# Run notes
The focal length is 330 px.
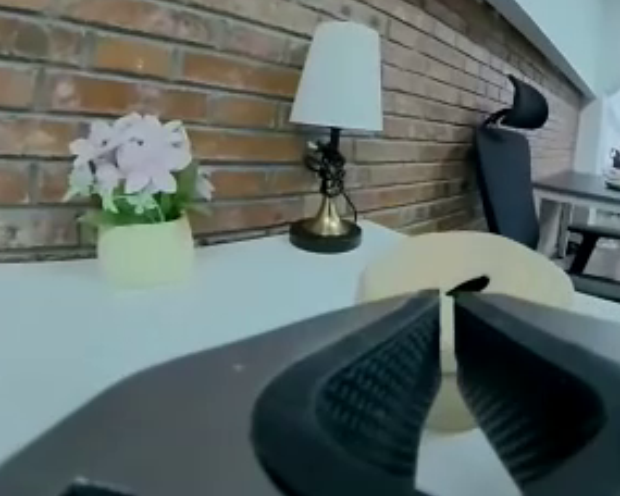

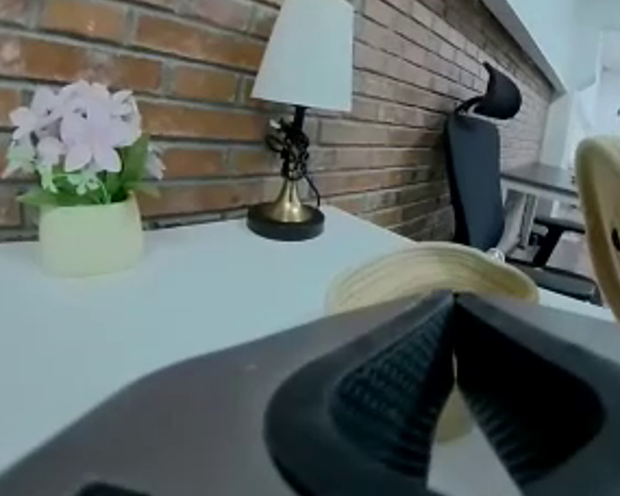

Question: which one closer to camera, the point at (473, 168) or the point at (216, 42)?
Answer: point at (216, 42)

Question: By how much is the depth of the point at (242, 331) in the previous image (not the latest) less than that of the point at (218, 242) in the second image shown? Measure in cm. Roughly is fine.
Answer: 14

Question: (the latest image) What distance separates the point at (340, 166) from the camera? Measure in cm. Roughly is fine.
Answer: 75

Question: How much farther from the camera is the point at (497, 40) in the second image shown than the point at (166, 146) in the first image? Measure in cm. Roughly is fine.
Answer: 65

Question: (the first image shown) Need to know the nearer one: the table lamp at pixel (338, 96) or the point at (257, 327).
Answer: point at (257, 327)

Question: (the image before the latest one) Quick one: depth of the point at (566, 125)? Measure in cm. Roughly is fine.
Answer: 176

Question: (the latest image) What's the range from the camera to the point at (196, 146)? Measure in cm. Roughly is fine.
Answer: 53

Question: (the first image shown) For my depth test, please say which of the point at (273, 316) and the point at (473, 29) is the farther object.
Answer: point at (473, 29)

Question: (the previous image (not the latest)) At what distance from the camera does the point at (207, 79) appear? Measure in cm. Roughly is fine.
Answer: 49

